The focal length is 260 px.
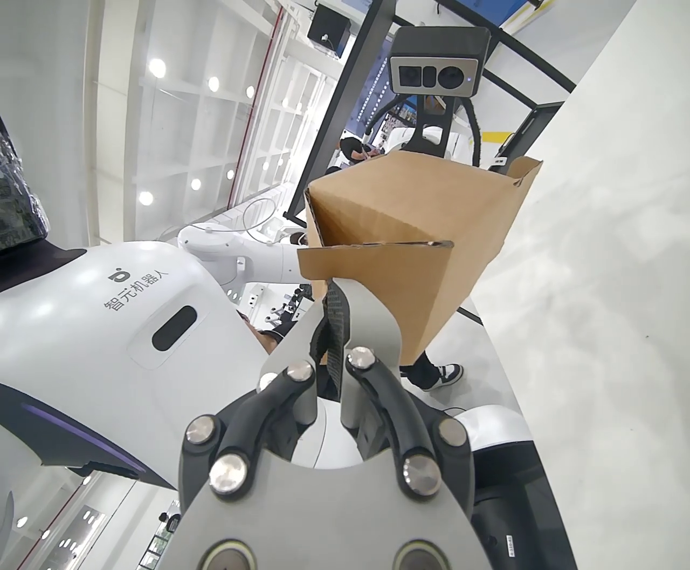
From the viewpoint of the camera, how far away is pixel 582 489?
192mm

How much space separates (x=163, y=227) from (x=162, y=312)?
4827 millimetres

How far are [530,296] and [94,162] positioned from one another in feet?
14.464

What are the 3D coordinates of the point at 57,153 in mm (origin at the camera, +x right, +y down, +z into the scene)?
(-2790, -1418, 2515)

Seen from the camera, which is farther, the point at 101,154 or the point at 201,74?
the point at 201,74

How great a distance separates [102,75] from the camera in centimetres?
263.4

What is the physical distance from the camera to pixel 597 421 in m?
0.206

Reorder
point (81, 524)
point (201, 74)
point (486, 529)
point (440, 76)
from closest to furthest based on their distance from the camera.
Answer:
point (440, 76), point (486, 529), point (81, 524), point (201, 74)

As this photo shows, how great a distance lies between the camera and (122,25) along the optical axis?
240.7 centimetres

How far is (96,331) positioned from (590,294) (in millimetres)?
505

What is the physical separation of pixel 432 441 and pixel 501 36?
1.163m

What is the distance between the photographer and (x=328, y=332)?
0.109 m

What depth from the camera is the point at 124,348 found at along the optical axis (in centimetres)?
25.9

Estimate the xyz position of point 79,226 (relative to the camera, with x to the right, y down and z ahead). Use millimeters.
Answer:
(-3059, -776, 3111)

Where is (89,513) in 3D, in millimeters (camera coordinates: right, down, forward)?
(-2748, 2558, 2838)

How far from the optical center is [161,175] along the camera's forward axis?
3.753 metres

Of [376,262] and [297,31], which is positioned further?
[297,31]

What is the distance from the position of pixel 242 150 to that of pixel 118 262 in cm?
554.1

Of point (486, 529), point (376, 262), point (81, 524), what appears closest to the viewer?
point (376, 262)

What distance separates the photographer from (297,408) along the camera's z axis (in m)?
0.079

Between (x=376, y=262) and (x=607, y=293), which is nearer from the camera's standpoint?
(x=376, y=262)

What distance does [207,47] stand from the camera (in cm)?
340.5

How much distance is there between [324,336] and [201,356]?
271 millimetres
